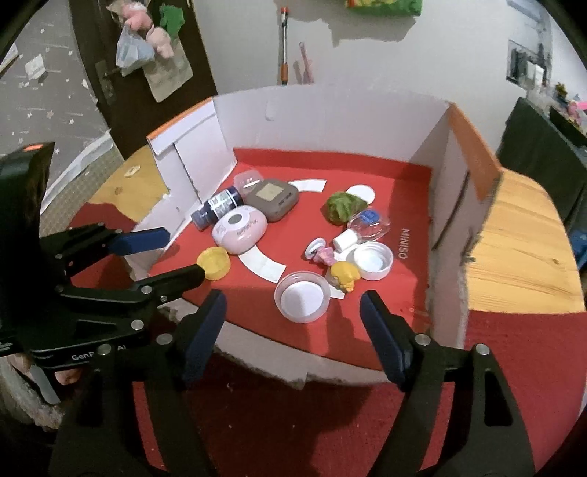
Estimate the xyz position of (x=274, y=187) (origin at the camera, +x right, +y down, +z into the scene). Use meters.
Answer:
(-0.018, -0.050, 0.237)

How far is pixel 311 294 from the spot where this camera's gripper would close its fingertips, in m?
0.042

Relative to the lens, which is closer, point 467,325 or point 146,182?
point 467,325

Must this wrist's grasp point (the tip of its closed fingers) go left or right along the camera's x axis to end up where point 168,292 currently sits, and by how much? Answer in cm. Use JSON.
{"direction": "left", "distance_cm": 7.7}

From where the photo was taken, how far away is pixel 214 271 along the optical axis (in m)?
0.187

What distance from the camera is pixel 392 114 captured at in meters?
0.184

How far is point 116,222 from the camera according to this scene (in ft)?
0.965

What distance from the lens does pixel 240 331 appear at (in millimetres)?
149

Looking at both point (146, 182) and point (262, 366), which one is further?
point (146, 182)

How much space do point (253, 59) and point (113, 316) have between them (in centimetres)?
144.7

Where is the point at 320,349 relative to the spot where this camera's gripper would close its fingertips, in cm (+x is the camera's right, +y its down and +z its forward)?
(1.9, 4.2, 1.1)

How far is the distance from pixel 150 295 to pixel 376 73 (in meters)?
1.224

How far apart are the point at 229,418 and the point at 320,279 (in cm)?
12.9

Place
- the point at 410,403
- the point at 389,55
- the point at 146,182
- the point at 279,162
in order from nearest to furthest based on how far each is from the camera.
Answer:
the point at 410,403, the point at 279,162, the point at 146,182, the point at 389,55

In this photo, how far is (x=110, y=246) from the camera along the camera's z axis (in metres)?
0.138

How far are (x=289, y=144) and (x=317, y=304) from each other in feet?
0.625

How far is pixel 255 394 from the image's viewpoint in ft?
0.426

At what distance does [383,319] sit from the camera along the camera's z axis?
0.083 metres

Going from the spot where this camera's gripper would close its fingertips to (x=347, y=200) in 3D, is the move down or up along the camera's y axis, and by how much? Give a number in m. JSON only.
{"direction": "up", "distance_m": 0.067}

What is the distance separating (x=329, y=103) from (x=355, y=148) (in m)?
0.058

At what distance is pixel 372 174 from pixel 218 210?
0.176 meters

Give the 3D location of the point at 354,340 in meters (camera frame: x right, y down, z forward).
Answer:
(0.043, 0.073, 0.139)

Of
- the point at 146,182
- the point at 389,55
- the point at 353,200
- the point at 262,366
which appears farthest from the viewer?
the point at 389,55

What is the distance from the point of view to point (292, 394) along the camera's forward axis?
0.127m

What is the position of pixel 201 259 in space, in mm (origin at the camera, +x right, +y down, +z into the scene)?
(-82, 23, 193)

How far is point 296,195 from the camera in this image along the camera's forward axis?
0.233 meters

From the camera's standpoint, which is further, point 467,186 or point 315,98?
point 315,98
